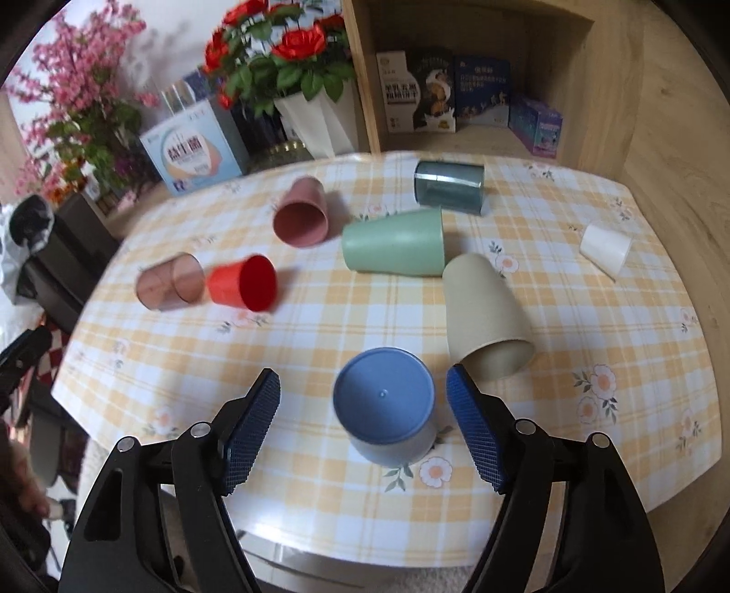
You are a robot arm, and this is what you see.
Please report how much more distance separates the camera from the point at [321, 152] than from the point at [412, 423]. Roughly 0.380 m
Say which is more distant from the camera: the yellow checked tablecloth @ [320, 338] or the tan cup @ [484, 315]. The yellow checked tablecloth
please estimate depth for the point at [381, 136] Roughly 0.478 m
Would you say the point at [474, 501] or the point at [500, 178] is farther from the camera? The point at [500, 178]
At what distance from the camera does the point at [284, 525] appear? Roughly 0.180 m
